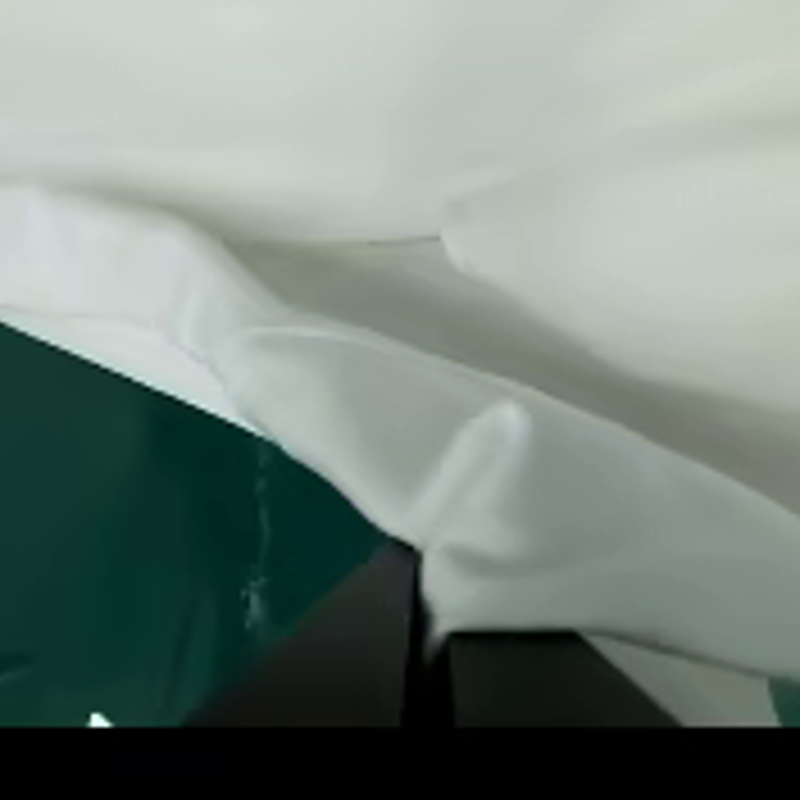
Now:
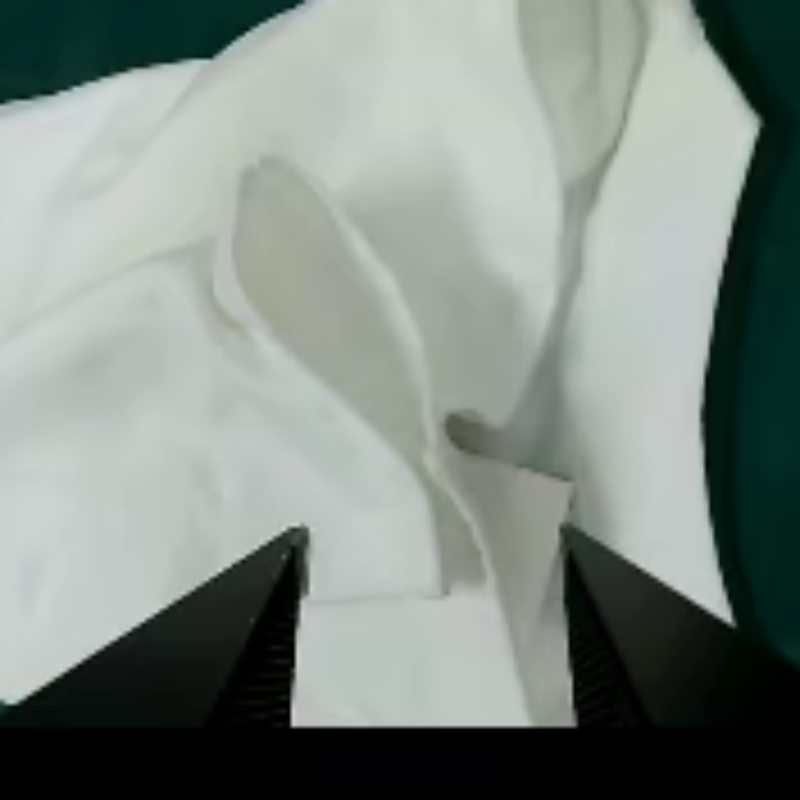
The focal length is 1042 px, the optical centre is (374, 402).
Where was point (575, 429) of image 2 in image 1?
out of view
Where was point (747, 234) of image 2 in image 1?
out of view
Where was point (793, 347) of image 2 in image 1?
out of view
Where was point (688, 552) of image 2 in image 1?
out of view
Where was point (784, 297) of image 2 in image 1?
out of view
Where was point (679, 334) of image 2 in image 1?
out of view
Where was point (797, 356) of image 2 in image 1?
out of view
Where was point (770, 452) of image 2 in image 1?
out of view
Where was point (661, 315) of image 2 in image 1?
out of view
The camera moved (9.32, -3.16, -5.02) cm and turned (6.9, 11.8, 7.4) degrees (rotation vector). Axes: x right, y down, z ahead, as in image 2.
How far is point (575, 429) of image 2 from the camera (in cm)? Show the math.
In image 1: out of view, so can't triangulate
Estimated depth ≈ 27.9 cm
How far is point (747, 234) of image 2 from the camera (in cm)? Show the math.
In image 1: out of view, so can't triangulate
Estimated depth ≈ 26.5 cm
